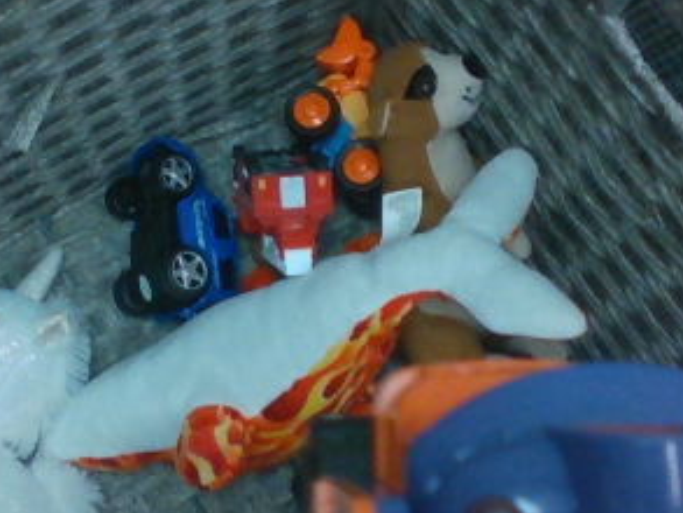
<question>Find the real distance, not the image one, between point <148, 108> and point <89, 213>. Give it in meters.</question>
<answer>Approximately 0.083 meters</answer>
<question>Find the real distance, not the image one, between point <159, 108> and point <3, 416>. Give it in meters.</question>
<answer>Approximately 0.154 meters</answer>
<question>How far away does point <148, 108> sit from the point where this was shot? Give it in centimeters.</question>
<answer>Approximately 62.5 centimeters</answer>
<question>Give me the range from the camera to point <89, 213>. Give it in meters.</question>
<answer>Approximately 0.684 meters</answer>
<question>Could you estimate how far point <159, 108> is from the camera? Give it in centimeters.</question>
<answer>Approximately 63.3 centimeters</answer>
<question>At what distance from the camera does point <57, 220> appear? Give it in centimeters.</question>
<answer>Approximately 68.3 centimeters</answer>
